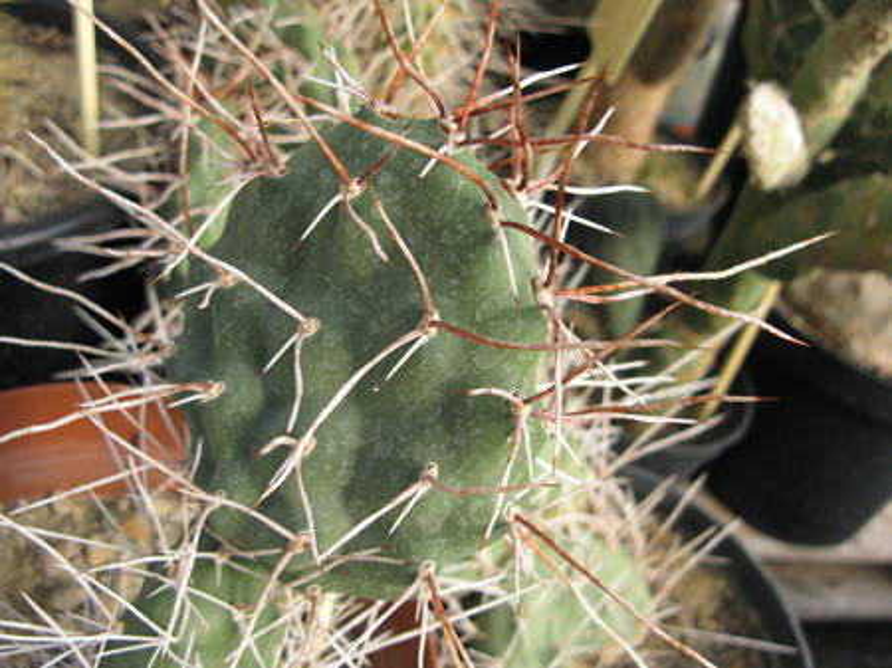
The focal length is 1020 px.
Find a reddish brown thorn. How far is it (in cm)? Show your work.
Position in the image: (649, 284)
Edge pixels: (502, 224), (795, 339)
Size in the image = √((795 − 502)² + (339 − 224)²) = 315 px
Actual size ≈ 6.0 cm
Depth = focal length × actual size / size in the image = 1020 × 6.0 / 315 = 19.4 cm
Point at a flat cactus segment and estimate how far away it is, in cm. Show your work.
Position in the image: (347, 341)
Edge pixels: (343, 591), (387, 119)
Size in the image = √((387 − 343)² + (591 − 119)²) = 474 px
Actual size ≈ 10.0 cm
Depth = focal length × actual size / size in the image = 1020 × 10.0 / 474 = 21.5 cm
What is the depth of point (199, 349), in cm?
23.9
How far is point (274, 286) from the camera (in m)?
0.22
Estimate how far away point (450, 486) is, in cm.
21.2
